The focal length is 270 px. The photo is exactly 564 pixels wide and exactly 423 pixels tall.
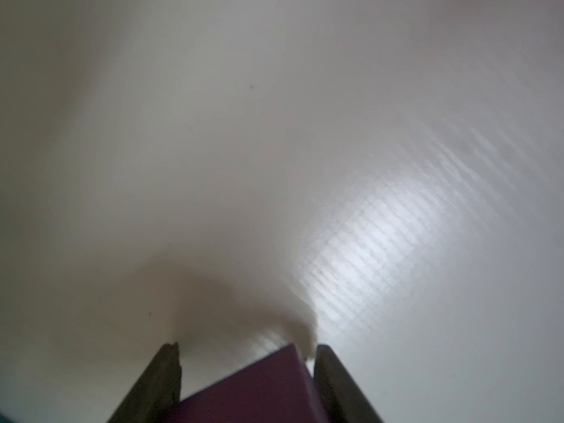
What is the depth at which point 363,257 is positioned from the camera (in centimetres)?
9.8

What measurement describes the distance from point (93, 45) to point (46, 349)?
0.319 feet

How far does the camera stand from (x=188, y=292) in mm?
92

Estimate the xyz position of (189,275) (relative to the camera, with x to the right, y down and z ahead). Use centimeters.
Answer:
(-3.2, 2.0, 9.0)

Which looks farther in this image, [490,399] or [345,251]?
[490,399]

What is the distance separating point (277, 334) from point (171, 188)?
61 millimetres

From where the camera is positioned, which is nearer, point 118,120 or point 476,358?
point 118,120

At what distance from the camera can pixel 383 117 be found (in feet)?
0.28

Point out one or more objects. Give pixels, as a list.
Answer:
- purple wedge (249, 400)

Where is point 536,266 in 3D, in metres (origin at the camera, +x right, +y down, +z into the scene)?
(0.085, 0.017, 0.106)

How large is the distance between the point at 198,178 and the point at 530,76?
0.337ft

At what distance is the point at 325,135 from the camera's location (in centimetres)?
8.6

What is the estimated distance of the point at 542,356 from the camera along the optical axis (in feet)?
0.38

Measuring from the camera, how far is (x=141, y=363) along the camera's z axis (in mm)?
95

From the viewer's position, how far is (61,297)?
0.09m

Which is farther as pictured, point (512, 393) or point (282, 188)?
point (512, 393)

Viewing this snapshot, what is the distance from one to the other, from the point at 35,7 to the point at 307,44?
0.08 metres

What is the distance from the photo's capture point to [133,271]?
0.286 feet
